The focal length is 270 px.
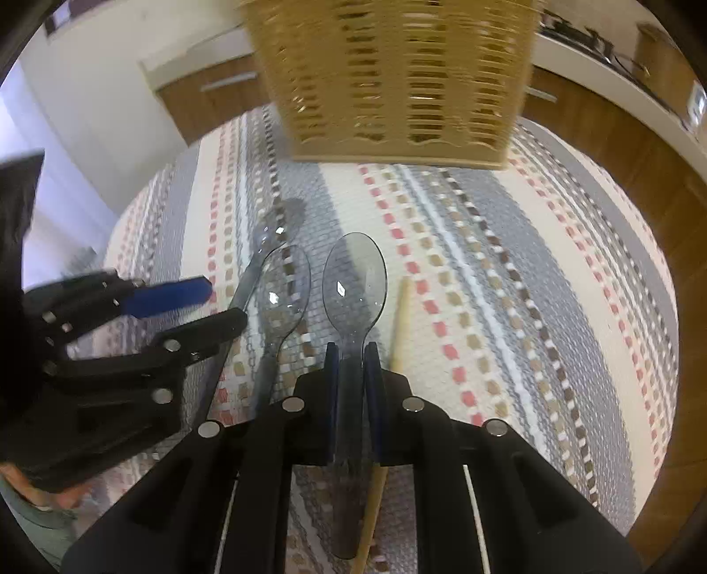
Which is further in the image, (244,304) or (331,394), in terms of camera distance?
(244,304)

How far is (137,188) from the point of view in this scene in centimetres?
43.2

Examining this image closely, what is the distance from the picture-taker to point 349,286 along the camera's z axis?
151mm

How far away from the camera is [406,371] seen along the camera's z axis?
0.416 feet

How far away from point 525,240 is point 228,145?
0.294 meters

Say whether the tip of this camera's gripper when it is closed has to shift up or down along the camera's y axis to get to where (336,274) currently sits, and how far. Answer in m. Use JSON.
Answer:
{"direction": "up", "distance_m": 0.044}

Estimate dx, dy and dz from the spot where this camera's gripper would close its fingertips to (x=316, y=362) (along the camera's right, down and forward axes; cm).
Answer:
(-2.0, 0.2, 0.6)

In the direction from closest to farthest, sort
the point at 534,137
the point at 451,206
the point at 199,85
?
1. the point at 451,206
2. the point at 534,137
3. the point at 199,85

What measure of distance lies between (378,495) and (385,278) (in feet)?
0.375

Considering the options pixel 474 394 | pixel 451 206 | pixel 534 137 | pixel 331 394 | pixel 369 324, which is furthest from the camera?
pixel 534 137

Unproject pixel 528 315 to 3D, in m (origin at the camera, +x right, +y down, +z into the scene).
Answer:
(0.098, 0.016, 0.128)

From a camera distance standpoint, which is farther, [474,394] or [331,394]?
[474,394]

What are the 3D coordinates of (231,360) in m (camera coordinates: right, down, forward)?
(-0.069, 0.041, 0.141)

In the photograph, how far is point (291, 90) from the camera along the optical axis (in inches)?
5.87

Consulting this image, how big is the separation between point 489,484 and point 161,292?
0.172 metres

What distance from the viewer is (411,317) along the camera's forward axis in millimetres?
139

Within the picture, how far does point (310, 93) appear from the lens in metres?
0.149

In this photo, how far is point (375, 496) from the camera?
101 mm

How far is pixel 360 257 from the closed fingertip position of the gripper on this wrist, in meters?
0.061

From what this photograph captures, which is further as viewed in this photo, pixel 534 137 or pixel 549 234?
pixel 534 137

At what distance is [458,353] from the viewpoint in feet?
0.416

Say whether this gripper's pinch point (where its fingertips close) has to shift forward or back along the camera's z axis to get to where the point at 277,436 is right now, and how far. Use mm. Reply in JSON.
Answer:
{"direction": "back", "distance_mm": 65}

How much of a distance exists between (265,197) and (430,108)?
13.7 cm

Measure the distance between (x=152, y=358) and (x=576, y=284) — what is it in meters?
0.229

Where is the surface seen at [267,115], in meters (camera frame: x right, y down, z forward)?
(-0.099, -0.200, 0.261)

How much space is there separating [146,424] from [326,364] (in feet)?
0.236

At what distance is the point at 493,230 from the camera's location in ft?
0.508
